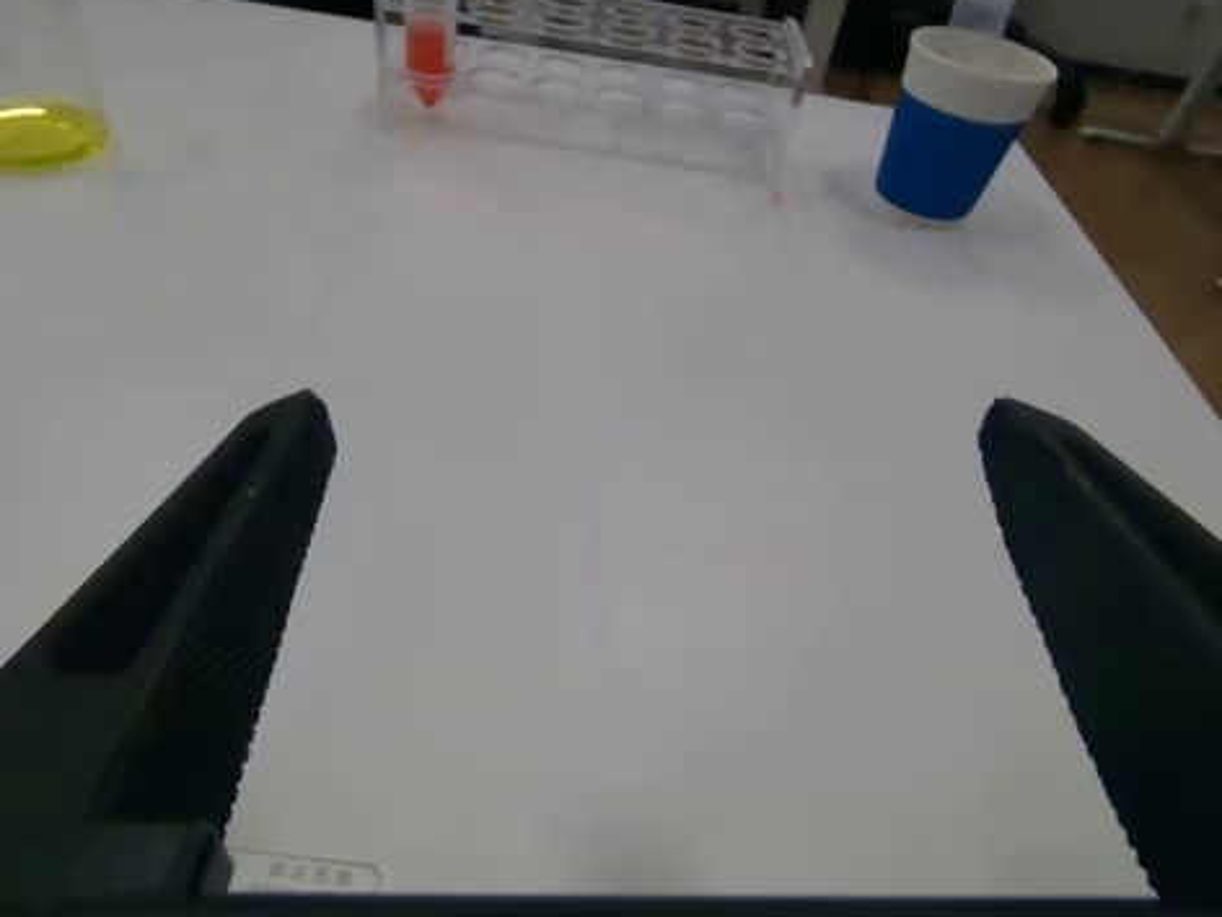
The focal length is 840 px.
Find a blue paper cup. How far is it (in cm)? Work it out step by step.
Position in the image: (977, 79)
Endpoints: (896, 111), (1014, 141)
Size in pixels = √((1014 - 896)² + (141 - 111)²) = 122 px
Physical size ≈ 6.5 cm
Distance = focal length × physical size / size in pixels = 840 × 6.5 / 122 = 44.8 cm
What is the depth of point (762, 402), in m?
0.360
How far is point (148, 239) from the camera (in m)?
0.383
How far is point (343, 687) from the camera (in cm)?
24.3
